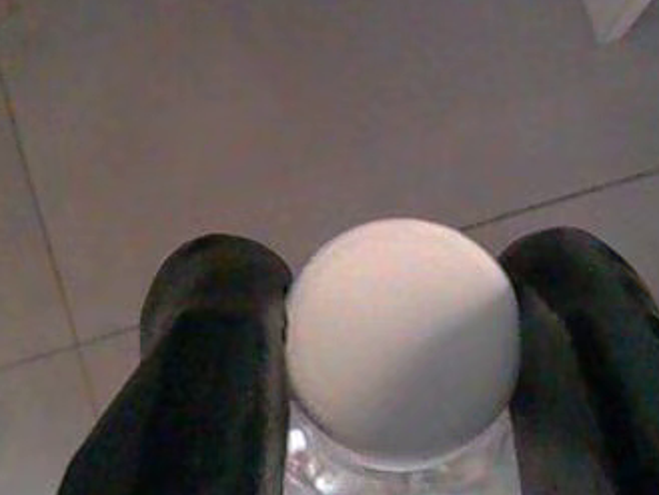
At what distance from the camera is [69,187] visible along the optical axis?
73.5cm

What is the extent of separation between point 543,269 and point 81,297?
70.6 cm

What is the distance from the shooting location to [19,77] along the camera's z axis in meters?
0.731

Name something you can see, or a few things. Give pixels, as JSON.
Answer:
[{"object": "tiled floor", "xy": [295, 23]}]

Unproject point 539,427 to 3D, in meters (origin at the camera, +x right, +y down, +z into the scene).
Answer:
(0.020, 0.017, 0.078)

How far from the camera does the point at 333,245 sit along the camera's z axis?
0.090 meters

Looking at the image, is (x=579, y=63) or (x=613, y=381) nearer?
(x=613, y=381)

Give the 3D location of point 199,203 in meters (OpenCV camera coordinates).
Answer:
(-0.114, -0.039, 0.713)

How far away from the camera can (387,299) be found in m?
0.085

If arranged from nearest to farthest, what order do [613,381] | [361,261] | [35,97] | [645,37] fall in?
[613,381] < [361,261] < [645,37] < [35,97]

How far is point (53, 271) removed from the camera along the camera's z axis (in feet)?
2.450

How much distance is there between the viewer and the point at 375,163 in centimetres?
66.8

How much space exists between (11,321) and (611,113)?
0.561 m

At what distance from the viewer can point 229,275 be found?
0.083 m

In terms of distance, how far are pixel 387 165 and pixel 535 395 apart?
23.37 inches

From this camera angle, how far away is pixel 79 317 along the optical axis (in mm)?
746

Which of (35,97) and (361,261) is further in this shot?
(35,97)
